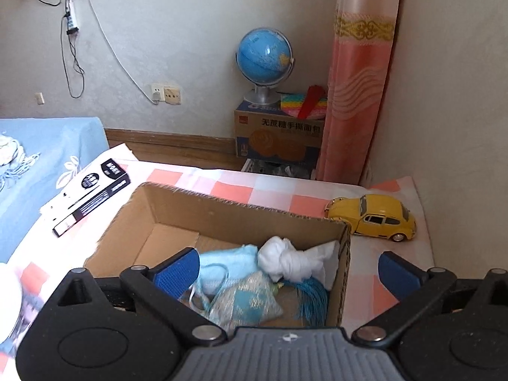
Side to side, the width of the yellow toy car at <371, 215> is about 0.051 meters.
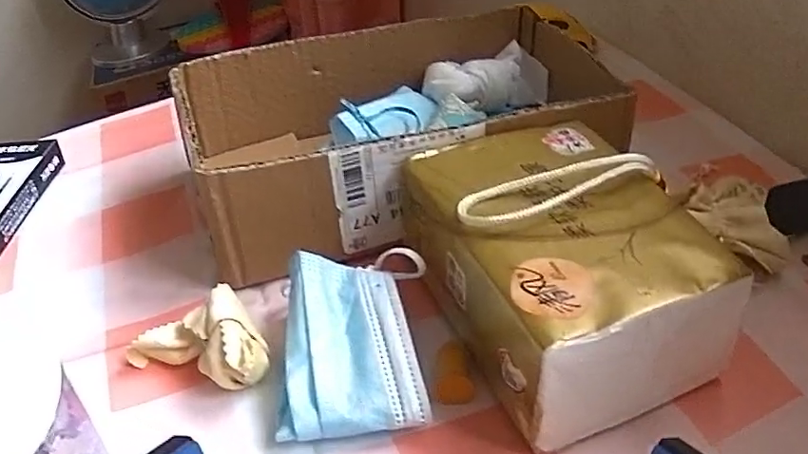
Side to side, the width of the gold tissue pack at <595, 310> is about 0.107 meters.
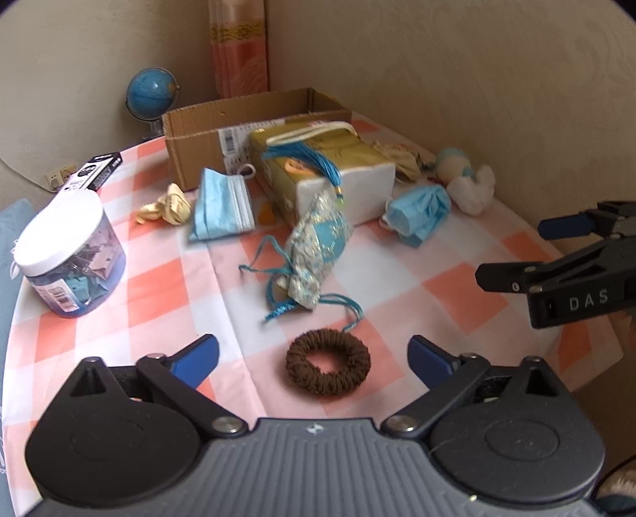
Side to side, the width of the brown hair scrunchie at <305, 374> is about 0.049 meters.
